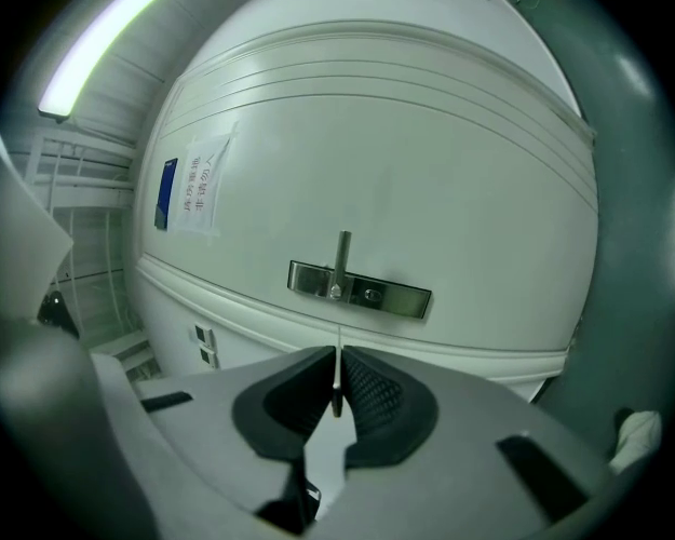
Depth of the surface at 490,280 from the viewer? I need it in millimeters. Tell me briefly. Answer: Estimated at 299 mm.
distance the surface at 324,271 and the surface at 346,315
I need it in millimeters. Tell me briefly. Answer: Roughly 117 mm in a straight line.
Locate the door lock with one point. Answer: 367,294
